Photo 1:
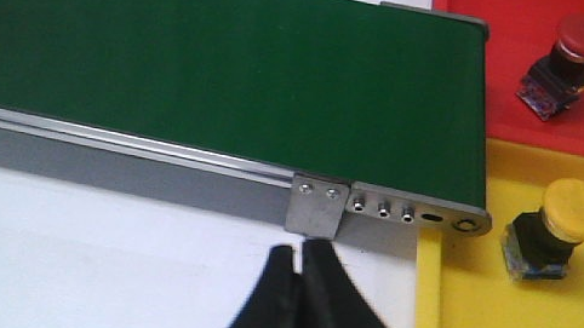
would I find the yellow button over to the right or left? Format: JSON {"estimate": "right"}
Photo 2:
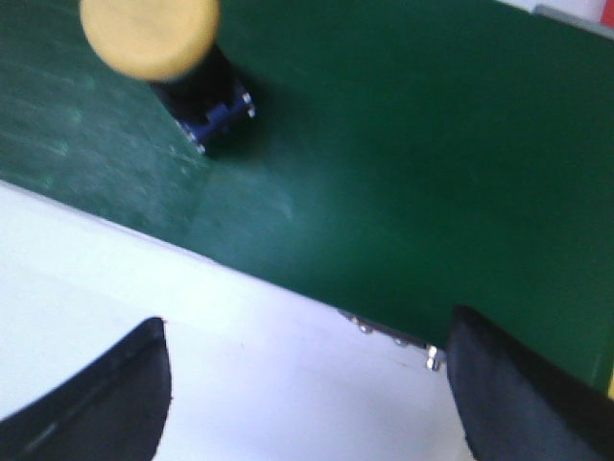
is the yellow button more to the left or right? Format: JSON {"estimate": "left"}
